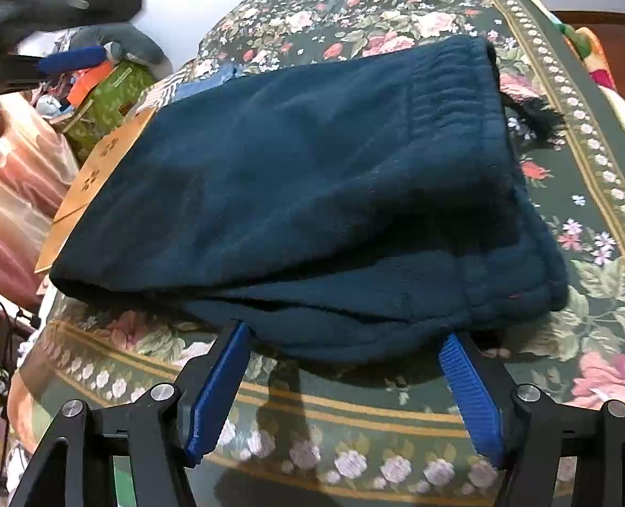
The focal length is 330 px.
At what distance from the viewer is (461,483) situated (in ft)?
0.31

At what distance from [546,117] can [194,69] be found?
760 millimetres

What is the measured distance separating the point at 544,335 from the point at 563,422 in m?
0.08

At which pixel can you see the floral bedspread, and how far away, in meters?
[614,276], 0.122 meters

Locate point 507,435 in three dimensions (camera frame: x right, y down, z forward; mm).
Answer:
(43, 42, 57)

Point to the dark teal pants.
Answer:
(308, 195)

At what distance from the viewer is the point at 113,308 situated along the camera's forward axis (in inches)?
8.04

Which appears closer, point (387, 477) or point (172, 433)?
point (172, 433)

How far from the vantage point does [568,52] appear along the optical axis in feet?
0.76

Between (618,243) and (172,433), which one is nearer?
(172,433)

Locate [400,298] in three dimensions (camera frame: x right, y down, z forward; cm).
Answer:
(3.0, 1.5, 10.9)

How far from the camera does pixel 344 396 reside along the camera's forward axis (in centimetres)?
12.7

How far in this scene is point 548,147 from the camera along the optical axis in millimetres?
198

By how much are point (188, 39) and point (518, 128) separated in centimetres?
178.0

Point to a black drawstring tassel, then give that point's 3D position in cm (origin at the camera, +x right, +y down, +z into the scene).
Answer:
(539, 120), at (18.2, -10.9, 20.8)

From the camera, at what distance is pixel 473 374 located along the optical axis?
78 millimetres

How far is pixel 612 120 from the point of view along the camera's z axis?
184 mm

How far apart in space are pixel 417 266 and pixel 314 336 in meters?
0.04

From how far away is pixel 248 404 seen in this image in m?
0.13

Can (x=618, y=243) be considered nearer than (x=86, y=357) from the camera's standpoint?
Yes
